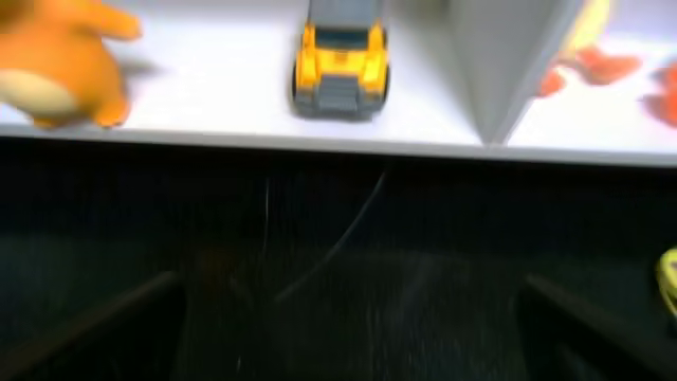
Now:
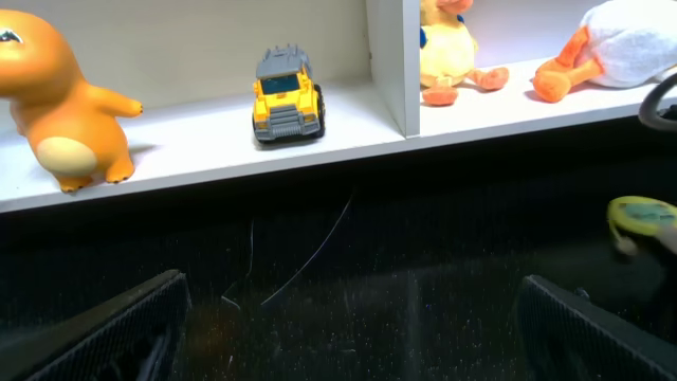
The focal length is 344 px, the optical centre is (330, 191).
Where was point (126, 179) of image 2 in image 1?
[120, 124]
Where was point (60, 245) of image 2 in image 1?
[41, 157]
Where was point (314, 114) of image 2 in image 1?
[379, 91]
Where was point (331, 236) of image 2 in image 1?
[358, 218]
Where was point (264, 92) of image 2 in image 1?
[318, 45]
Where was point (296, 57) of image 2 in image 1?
[370, 3]
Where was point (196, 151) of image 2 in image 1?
[211, 96]
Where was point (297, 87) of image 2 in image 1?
[365, 48]
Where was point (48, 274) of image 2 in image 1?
[29, 198]
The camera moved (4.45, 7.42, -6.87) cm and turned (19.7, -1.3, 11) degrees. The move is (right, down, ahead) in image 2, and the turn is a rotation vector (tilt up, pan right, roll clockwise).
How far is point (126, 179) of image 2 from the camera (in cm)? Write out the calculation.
Match in image 1: (120, 124)
Lens distortion: small
Without the rotation = (120, 124) rotated by (-19.7, 1.3, -11) degrees = (131, 284)
Shift in y = 284 - 179 = 105 px
Pixels from centre = 284 - 191 = 93 px
Depth = (focal length · move down - pixels from centre · move ahead) / shift = (344 · 7.42 - 93 · (-6.87)) / 105 = (2552.48 - (-638.91)) / 105 = 3191.39 / 105 = 30.4 cm
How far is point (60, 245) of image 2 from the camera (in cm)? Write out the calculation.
Match in image 1: (41, 157)
Lens distortion: small
Without the rotation = (41, 157) rotated by (-19.7, 1.3, -11) degrees = (49, 334)
Shift in y = 334 - 245 = 89 px
Pixels from centre = 334 - 191 = 143 px
Depth = (focal length · move down - pixels from centre · move ahead) / shift = (344 · 7.42 - 143 · (-6.87)) / 89 = (2552.48 - (-982.41)) / 89 = 3534.89 / 89 = 39.7 cm
